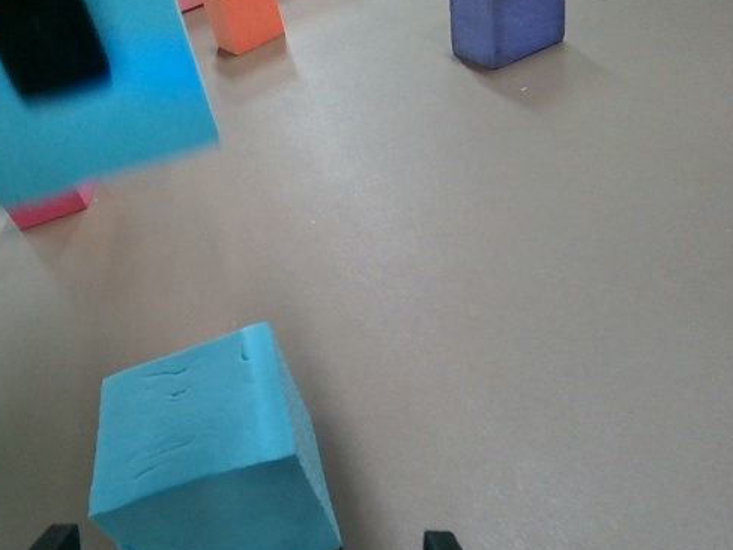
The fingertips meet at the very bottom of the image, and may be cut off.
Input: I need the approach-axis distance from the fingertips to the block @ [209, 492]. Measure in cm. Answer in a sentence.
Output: Moving straight along its axis, the tool tip reaches the level of the block @ [209, 492] after 0.6 cm.
